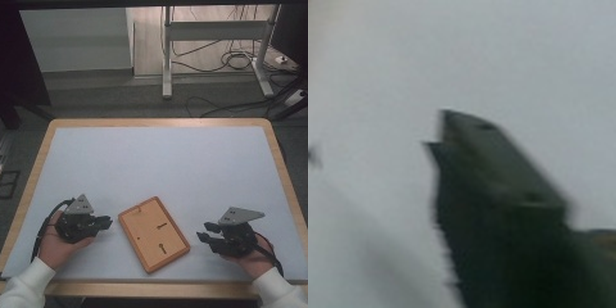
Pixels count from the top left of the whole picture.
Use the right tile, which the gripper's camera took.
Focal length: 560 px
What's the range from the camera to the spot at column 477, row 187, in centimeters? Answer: About 8 cm.
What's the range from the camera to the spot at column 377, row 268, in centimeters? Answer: About 13 cm.
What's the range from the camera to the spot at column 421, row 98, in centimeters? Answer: About 16 cm.
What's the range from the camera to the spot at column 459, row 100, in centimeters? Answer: About 16 cm.
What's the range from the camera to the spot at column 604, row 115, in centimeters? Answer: About 17 cm.
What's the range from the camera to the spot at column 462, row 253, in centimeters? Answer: About 9 cm.
